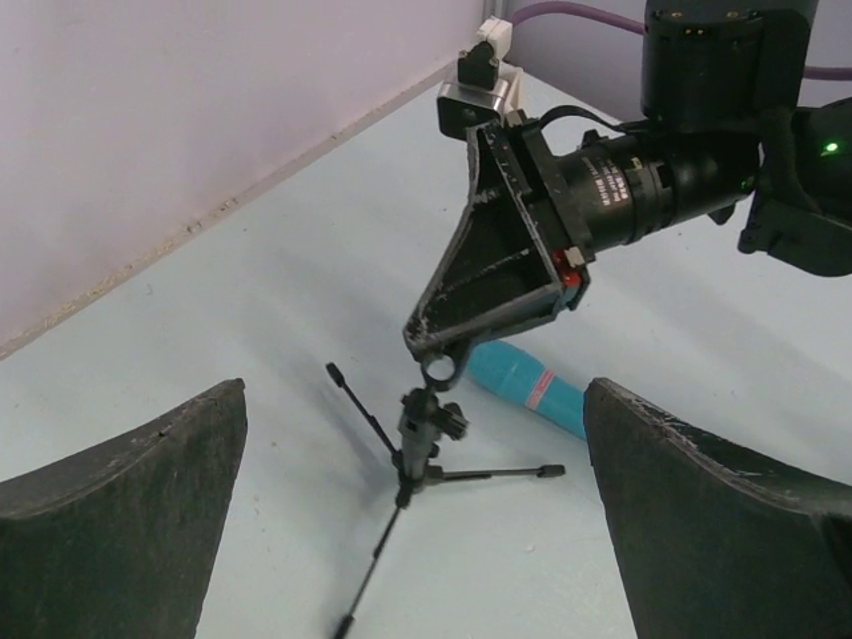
Input: I need the approach-axis distance from the fingertips to the light blue microphone.
Output: 19.8 centimetres.
Input: Which way is the light blue microphone from the gripper, left or right?
Output: Right.
Input: fingertips to the small stand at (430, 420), forward component along the gripper's pointing direction only?
Output: 7.6 centimetres.
